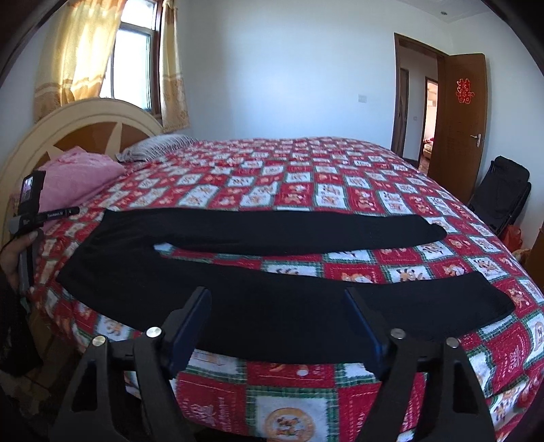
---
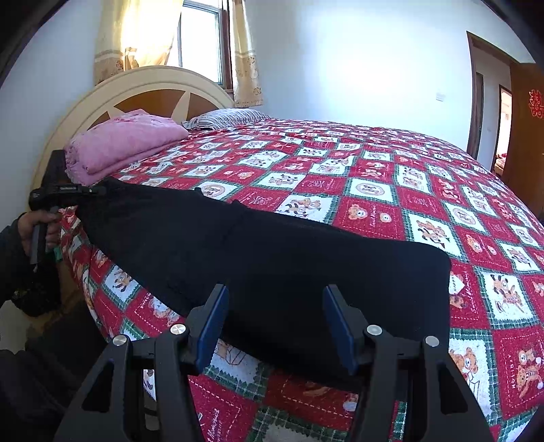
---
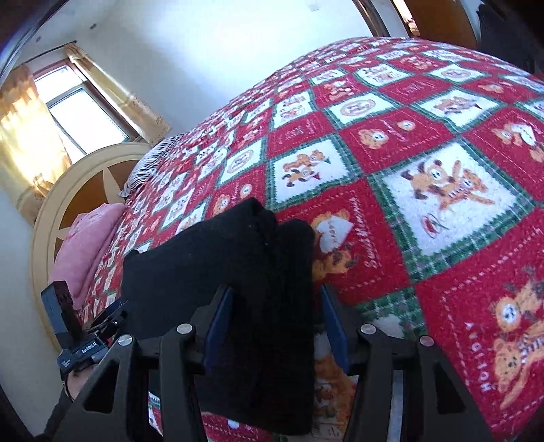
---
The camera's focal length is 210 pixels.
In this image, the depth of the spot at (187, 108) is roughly 1969 mm.
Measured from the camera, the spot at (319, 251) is 133 mm away.
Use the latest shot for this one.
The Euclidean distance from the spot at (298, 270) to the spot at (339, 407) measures 82 mm.
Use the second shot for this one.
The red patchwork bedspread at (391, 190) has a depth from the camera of 320 mm.
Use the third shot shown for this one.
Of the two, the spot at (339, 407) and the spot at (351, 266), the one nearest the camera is the spot at (339, 407).
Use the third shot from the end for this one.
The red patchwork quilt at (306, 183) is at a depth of 595 mm.
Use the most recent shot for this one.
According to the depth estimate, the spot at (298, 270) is 122 mm from the camera.
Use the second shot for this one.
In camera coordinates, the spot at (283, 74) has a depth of 1917 mm.
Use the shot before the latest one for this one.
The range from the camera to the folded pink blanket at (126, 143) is 605 mm.
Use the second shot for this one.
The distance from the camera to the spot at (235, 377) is 123 mm.
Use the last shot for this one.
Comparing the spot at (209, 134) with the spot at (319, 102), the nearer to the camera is the spot at (319, 102).
